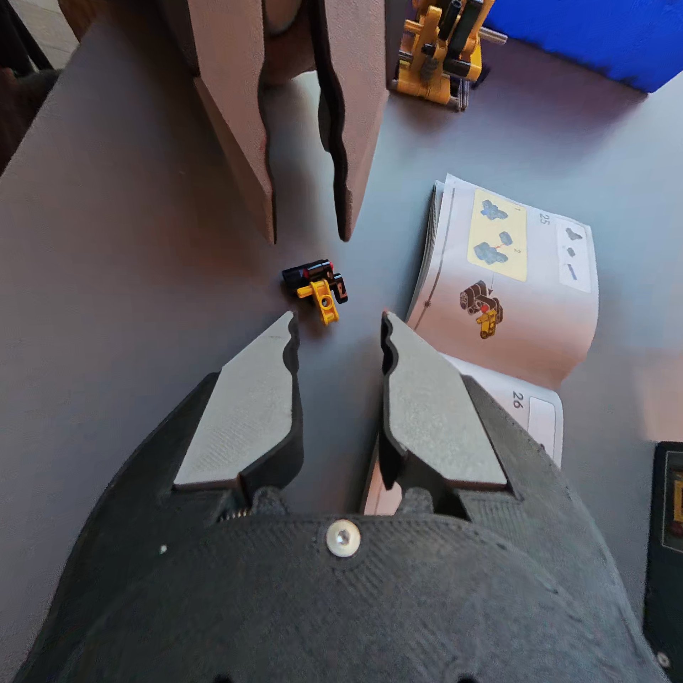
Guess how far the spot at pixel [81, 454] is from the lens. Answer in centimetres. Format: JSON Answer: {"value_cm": 12.0}
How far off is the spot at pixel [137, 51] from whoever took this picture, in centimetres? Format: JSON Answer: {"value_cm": 17.6}
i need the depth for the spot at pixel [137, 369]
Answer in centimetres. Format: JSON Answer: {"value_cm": 13.3}
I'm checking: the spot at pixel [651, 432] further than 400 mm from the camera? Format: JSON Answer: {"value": false}
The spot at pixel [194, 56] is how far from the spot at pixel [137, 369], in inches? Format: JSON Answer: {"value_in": 4.9}
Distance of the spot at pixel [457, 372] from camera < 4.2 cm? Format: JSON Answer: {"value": false}
